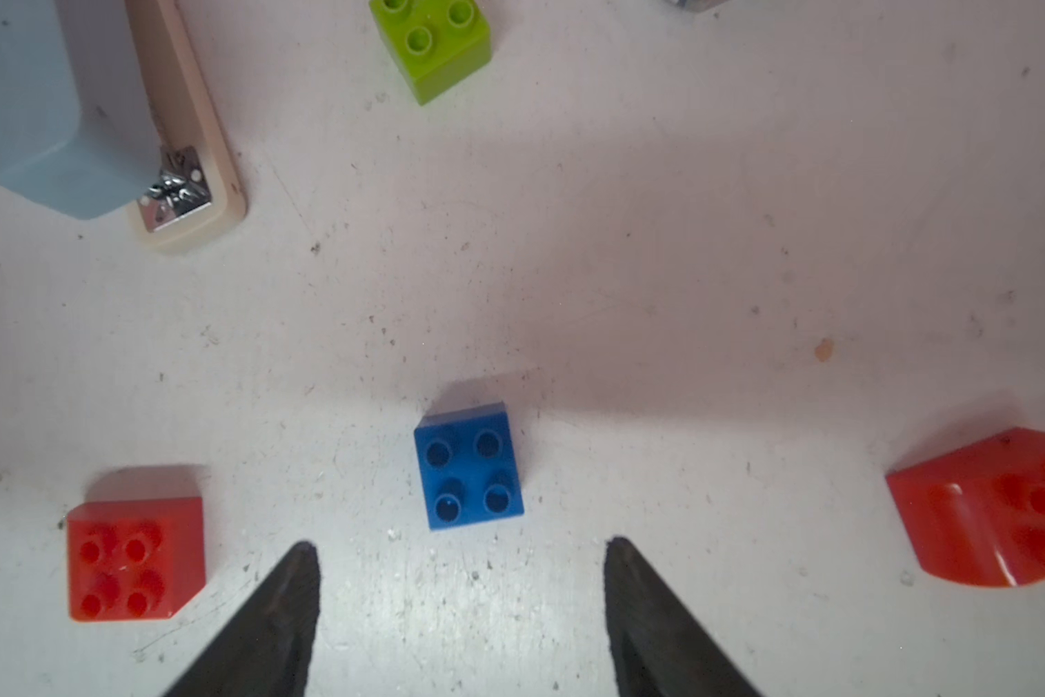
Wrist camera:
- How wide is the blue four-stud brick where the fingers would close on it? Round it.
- ~3 cm
